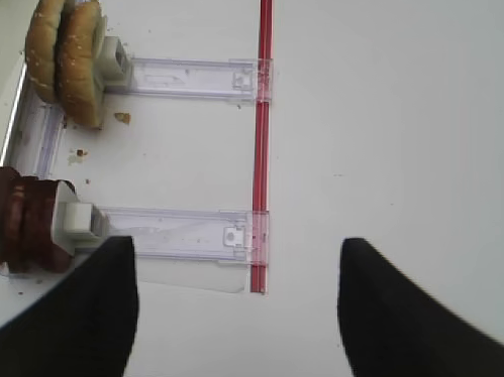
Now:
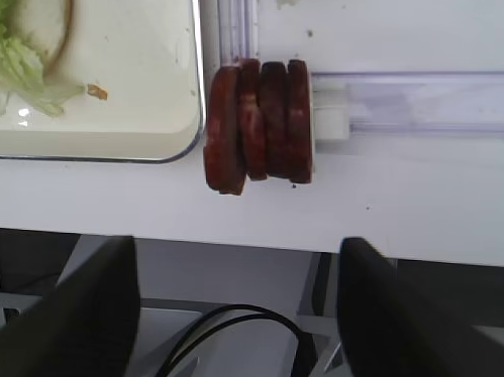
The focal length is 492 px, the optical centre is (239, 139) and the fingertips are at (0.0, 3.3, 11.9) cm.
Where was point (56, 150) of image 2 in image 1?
out of view
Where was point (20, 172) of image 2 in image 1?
out of view
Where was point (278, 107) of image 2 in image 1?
[38, 196]
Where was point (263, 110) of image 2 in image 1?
[26, 196]
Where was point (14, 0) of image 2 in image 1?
out of view
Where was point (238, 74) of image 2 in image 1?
[17, 177]
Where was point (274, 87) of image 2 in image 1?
[40, 184]
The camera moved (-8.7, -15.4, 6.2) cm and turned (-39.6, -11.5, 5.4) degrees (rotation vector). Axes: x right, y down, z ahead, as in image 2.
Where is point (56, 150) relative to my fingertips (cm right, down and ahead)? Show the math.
Match in image 1: out of view, so can't triangulate
Estimated depth ≈ 28.7 cm
Right of the camera = (x − centre x) × depth ÷ focal length = (56 − 239) × 28.7 ÷ 492 = -10.7 cm
Down from the camera = (y − centre y) × depth ÷ focal length = (150 − 139) × 28.7 ÷ 492 = 0.6 cm
From the fingertips = (right, down, depth) − fingertips = (-10.7, 0.6, 28.7) − (0.0, 3.3, 11.9) = (-10.7, -2.7, 16.8) cm
Would the fingertips close on that exact spot? no
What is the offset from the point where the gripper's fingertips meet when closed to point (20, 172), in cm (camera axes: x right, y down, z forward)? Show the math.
Match in image 1: out of view, so can't triangulate
Estimated depth ≈ 32.1 cm
Right of the camera ≈ -14.1 cm
Down from the camera ≈ 2.1 cm
From the fingertips = (right, down, depth) − fingertips = (-14.1, 2.1, 32.1) − (0.0, 3.3, 11.9) = (-14.1, -1.2, 20.2) cm
Would the fingertips close on that exact spot? no
